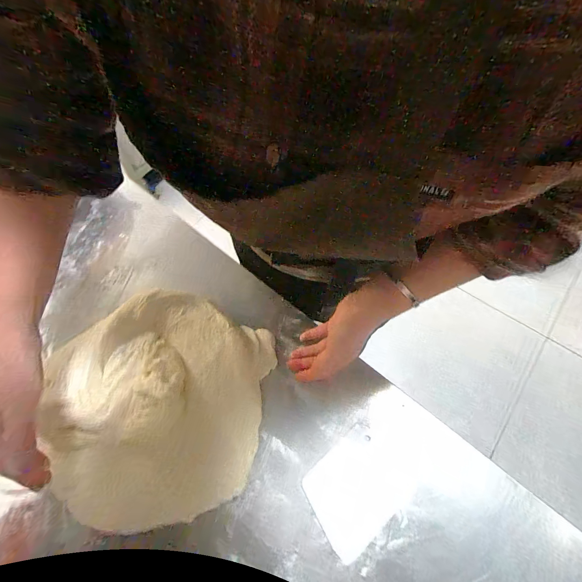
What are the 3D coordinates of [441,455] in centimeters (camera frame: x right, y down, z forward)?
(19.0, 20.9, 37.9)

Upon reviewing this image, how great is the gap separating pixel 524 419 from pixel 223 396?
4.284 ft

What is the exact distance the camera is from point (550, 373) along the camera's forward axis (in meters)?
1.209

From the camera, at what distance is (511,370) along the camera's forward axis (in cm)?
126.9

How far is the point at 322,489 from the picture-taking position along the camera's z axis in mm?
366

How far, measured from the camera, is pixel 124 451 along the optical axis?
1.109 ft

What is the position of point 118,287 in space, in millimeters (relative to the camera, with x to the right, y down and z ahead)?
(-301, -7, 521)

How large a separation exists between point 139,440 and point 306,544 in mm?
225

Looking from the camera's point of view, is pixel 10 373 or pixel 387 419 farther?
pixel 387 419

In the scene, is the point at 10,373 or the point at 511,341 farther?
the point at 511,341

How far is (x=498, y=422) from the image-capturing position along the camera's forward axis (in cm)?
119.4

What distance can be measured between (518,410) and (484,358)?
0.244 metres

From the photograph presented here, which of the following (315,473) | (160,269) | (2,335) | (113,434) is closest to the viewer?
(2,335)

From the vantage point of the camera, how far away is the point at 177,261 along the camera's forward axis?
57.9cm

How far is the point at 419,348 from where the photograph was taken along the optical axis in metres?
1.523

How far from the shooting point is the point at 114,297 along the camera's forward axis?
0.511 meters

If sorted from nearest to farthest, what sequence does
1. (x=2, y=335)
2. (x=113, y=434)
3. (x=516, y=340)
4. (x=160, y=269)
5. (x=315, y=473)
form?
1. (x=2, y=335)
2. (x=113, y=434)
3. (x=315, y=473)
4. (x=160, y=269)
5. (x=516, y=340)

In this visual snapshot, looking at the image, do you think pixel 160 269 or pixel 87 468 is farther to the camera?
pixel 160 269

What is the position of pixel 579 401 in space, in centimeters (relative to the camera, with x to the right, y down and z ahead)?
(111.8, 42.7, 116.1)

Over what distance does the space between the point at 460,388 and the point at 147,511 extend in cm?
139.2

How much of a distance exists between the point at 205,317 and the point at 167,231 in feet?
0.815

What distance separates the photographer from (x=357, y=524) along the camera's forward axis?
35.0cm

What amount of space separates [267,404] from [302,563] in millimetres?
176
